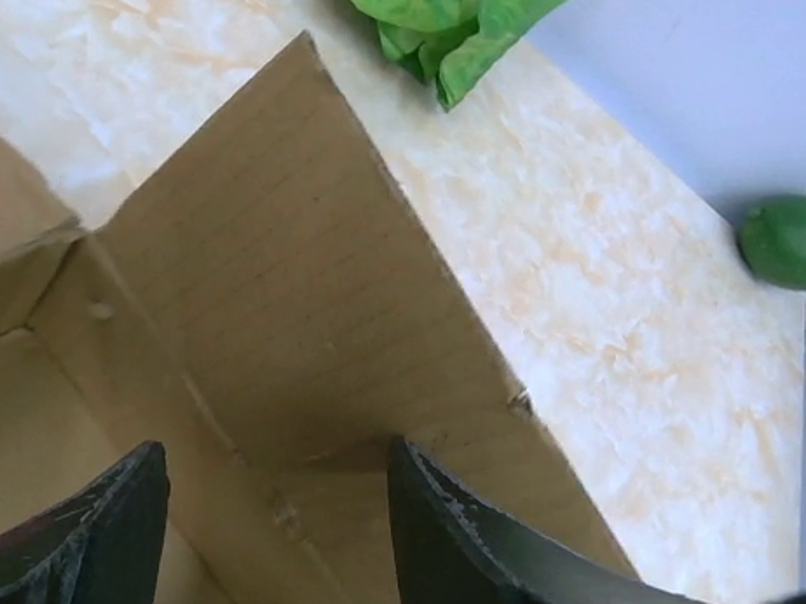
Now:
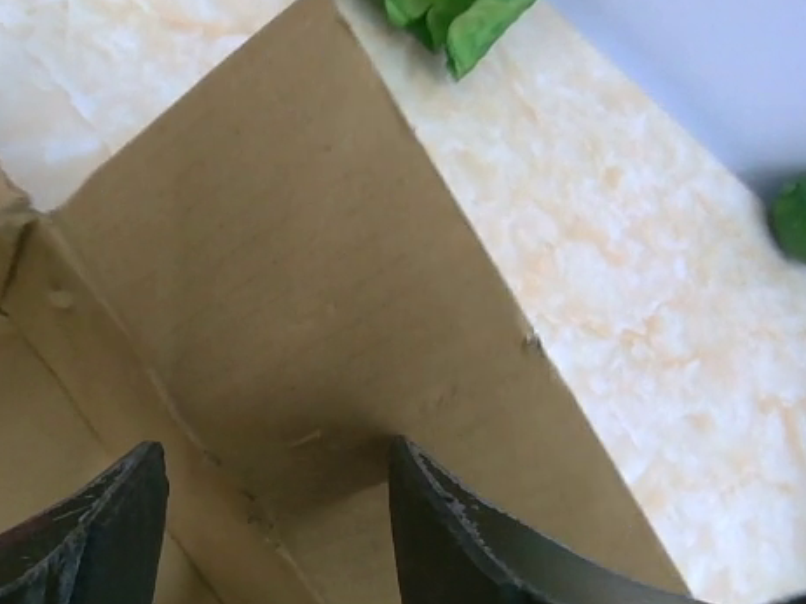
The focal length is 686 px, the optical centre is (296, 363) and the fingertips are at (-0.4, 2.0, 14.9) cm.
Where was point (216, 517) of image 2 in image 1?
[236, 513]
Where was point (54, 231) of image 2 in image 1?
[100, 248]
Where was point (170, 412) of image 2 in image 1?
[203, 414]
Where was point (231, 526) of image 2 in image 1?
[251, 521]
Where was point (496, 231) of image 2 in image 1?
[484, 253]
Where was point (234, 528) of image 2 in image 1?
[255, 522]
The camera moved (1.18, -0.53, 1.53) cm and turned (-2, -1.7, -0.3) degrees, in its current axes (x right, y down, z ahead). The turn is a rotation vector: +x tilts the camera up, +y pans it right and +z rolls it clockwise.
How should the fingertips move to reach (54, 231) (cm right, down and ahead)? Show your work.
Match in image 1: (100, 248)
Lens distortion: small
Without the rotation = (100, 248) rotated by (2, 1.7, 0.3) degrees = (121, 223)
Shift in x = 121 - 54 = 67 px
Pixels from centre = 121 - 296 = -175 px
Depth = (focal length × move right - pixels from centre × move ahead) / shift = (686 × 1.18 - (-175) × 1.53) / 67 = (809.48 - (-267.75)) / 67 = 1077.23 / 67 = 16.1 cm
Right of the camera = (x - centre x) × depth / focal length = (54 - 296) × 16.1 / 686 = -5.7 cm
Down from the camera = (y - centre y) × depth / focal length = (231 - 363) × 16.1 / 686 = -3.1 cm
From the fingertips = (right, down, depth) - fingertips = (-5.7, -3.1, 16.1) - (-0.4, 2.0, 14.9) = (-5.3, -5.1, 1.2) cm
Is that point where the fingertips would close? no
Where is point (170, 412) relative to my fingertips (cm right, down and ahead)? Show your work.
Match in image 1: (203, 414)
Lens distortion: small
Without the rotation = (203, 414) rotated by (2, 1.7, 0.3) degrees = (224, 389)
Shift in x = 224 - 170 = 54 px
Pixels from centre = 224 - 296 = -72 px
Depth = (focal length × move right - pixels from centre × move ahead) / shift = (686 × 1.18 - (-72) × 1.53) / 54 = (809.48 - (-110.16)) / 54 = 919.64 / 54 = 17.0 cm
Right of the camera = (x - centre x) × depth / focal length = (170 - 296) × 17.0 / 686 = -3.1 cm
Down from the camera = (y - centre y) × depth / focal length = (412 - 363) × 17.0 / 686 = 1.2 cm
From the fingertips = (right, down, depth) - fingertips = (-3.1, 1.2, 17.0) - (-0.4, 2.0, 14.9) = (-2.7, -0.8, 2.1) cm
Is that point where the fingertips would close? no
